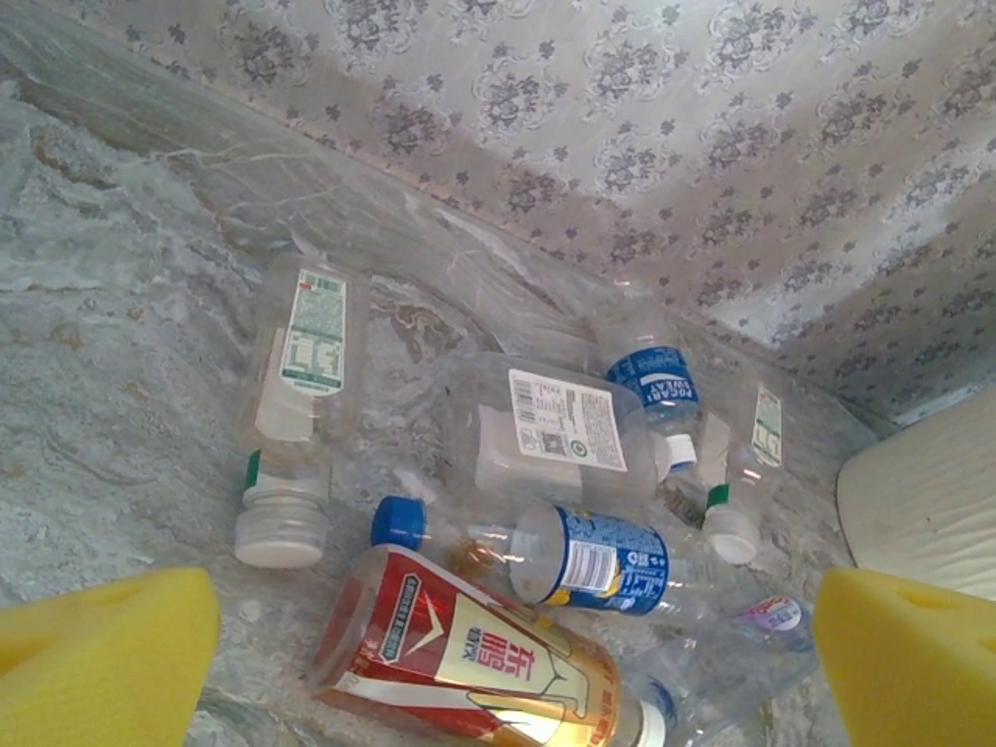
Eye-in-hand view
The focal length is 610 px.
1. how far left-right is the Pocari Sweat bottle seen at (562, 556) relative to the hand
right 0.03 m
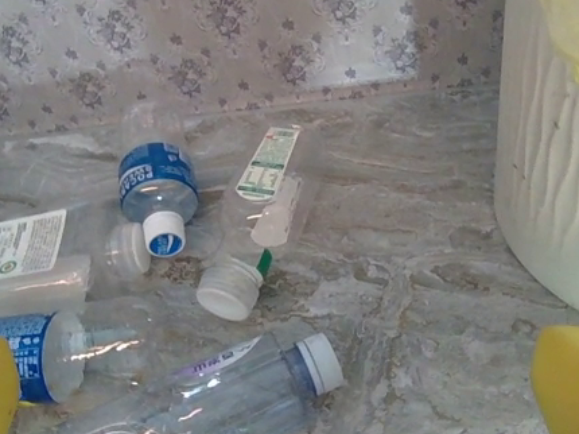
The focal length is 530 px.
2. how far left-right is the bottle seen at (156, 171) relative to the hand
left 0.09 m
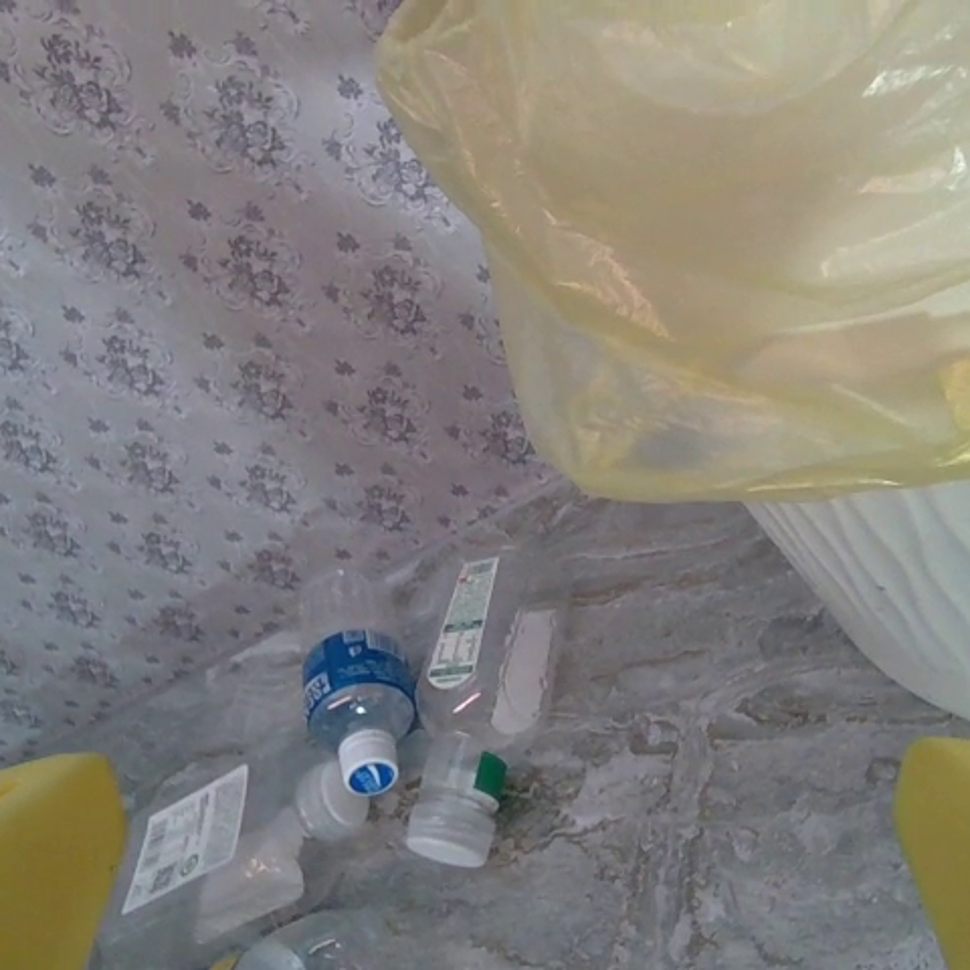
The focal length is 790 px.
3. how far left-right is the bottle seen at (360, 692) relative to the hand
left 0.08 m
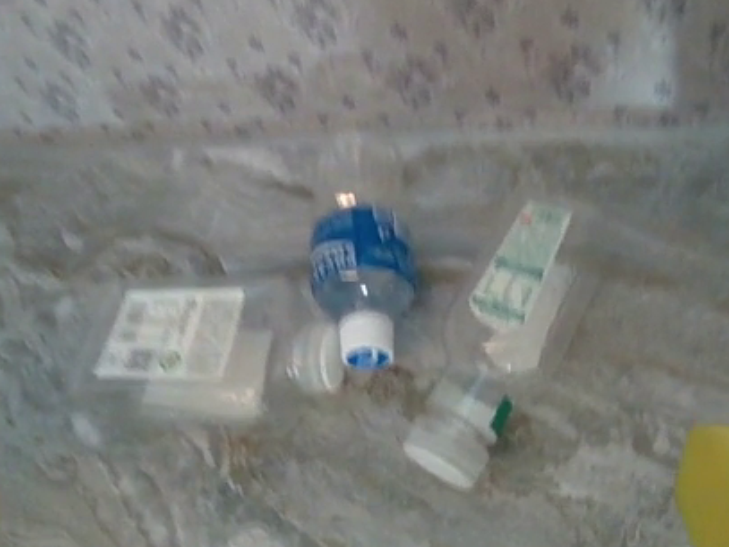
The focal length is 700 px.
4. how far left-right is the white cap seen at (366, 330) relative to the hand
right 0.02 m
